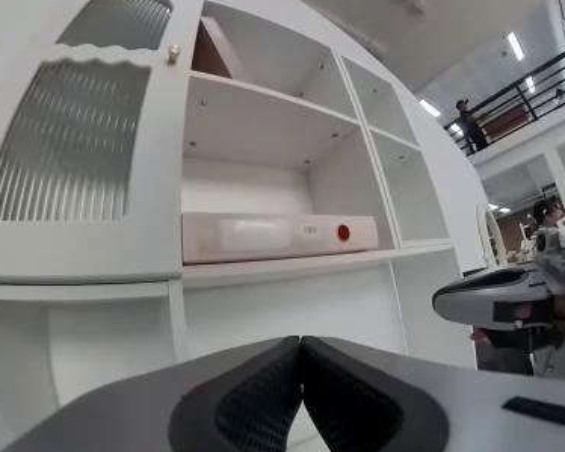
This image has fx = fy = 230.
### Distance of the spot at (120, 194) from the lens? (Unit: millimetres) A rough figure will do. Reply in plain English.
220 millimeters, roughly.

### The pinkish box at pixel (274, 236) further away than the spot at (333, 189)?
no

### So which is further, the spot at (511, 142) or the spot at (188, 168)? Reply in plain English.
The spot at (511, 142) is further.

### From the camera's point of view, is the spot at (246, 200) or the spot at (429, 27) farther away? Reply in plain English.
It's the spot at (429, 27).

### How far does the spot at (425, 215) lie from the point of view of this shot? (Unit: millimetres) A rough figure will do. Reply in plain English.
Roughly 612 millimeters from the viewpoint.

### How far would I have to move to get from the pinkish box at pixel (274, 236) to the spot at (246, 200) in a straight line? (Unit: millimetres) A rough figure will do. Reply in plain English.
It comes to 294 millimeters.

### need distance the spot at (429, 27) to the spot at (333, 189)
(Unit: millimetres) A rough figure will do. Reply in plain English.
Roughly 5366 millimeters in a straight line.

